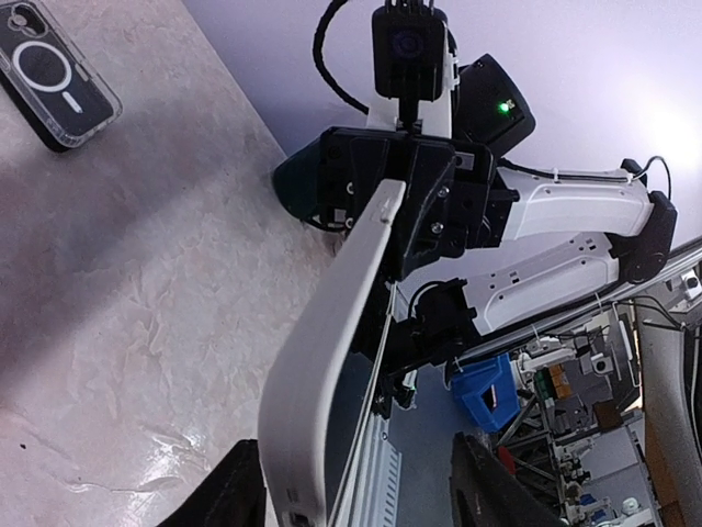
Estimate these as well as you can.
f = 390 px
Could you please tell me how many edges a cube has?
Twelve edges.
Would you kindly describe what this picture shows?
A wrist or gripper camera looks past a curved white piece and dark gripper fingers at a pale, wrinkled surface with a phone case on it, while a white and black robot arm stands on the right in front of a cluttered background.
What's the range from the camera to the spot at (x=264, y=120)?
575 mm, roughly.
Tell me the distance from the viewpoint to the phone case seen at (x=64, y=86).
About 214 mm.
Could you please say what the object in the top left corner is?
It is a phone case with a dark back, clear edges and a white ring on it.
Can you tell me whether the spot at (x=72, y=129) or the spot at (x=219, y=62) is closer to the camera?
The spot at (x=72, y=129) is closer to the camera.
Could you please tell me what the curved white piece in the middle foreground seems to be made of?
It seems to be made of plastic.
